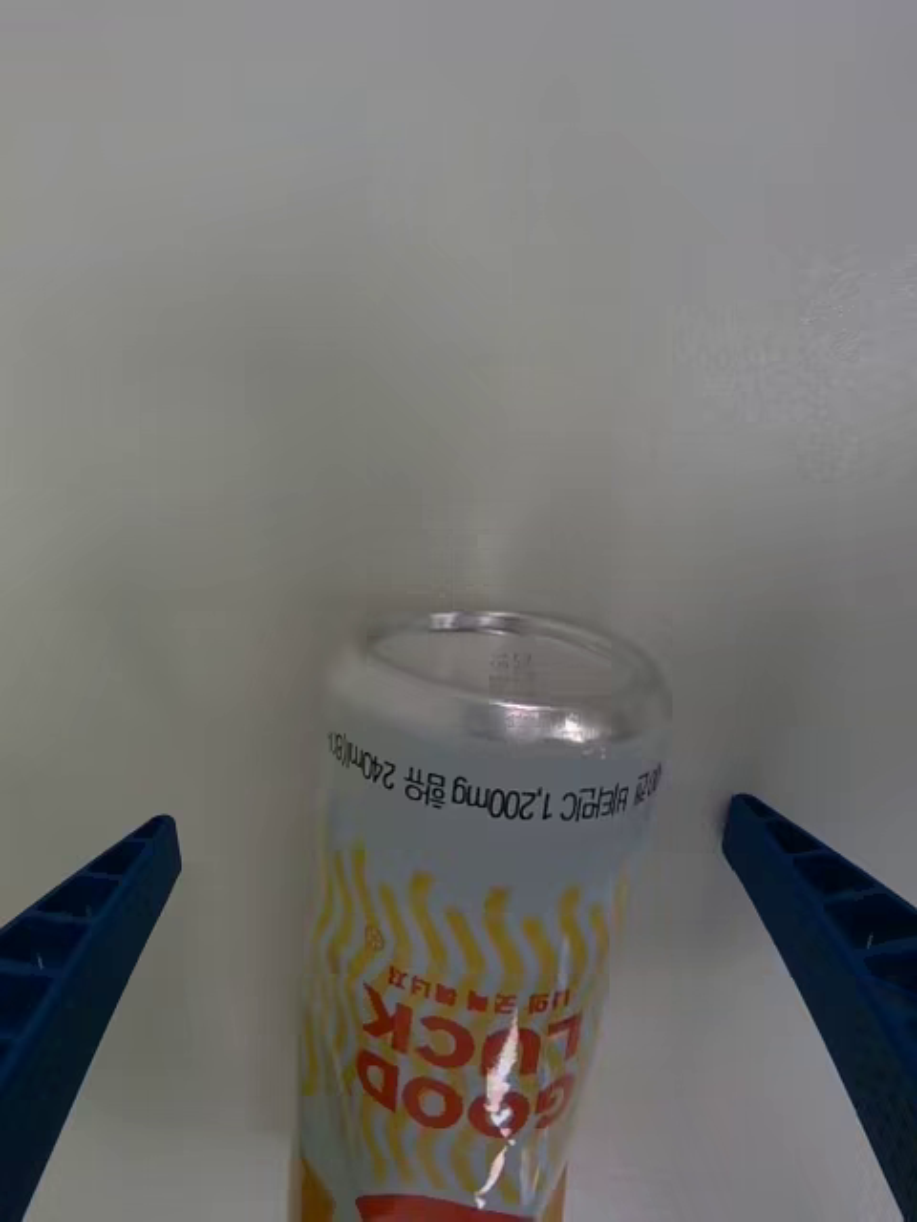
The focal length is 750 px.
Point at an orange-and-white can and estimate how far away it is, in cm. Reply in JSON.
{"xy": [490, 919], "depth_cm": 9.6}
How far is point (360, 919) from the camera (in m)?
0.103
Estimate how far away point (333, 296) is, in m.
0.133
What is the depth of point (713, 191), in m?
0.119
